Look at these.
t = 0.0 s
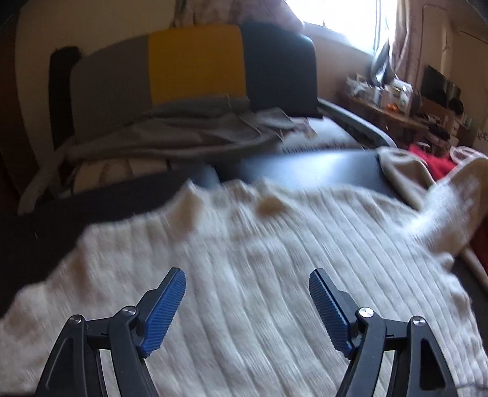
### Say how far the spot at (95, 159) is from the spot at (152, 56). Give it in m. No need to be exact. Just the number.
0.45

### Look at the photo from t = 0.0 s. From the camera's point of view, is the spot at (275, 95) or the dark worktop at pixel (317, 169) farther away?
spot at (275, 95)

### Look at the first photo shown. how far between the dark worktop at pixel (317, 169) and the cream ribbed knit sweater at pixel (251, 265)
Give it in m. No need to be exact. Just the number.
0.23

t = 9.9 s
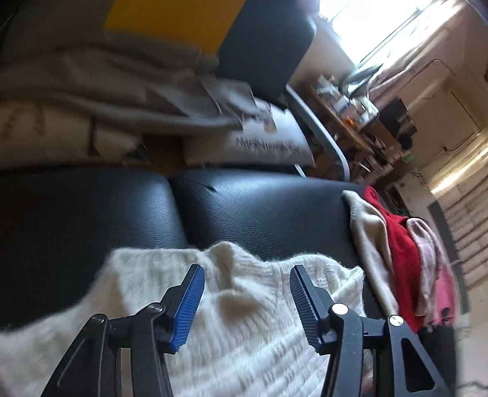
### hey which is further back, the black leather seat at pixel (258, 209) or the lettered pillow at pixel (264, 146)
lettered pillow

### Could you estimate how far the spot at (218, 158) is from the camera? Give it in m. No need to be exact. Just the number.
0.48

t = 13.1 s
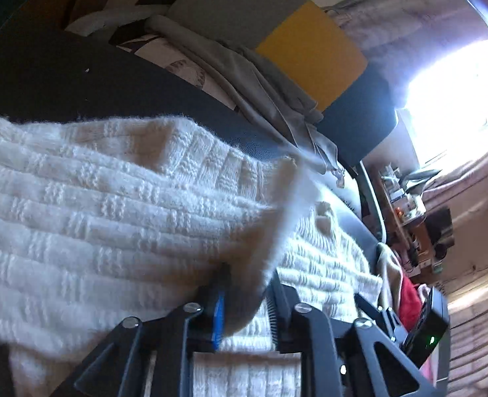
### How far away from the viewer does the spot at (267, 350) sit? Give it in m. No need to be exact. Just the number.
0.12

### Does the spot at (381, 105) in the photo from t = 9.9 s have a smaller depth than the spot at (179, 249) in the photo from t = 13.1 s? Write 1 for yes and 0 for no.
0

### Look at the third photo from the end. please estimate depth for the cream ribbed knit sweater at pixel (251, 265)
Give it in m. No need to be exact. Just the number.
0.18

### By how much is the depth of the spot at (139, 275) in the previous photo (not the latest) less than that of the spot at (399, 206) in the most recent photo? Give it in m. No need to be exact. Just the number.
1.01

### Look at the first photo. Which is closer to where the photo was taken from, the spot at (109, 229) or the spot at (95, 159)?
spot at (109, 229)

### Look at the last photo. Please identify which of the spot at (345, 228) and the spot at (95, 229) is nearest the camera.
spot at (95, 229)

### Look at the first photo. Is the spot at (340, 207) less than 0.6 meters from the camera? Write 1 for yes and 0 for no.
1

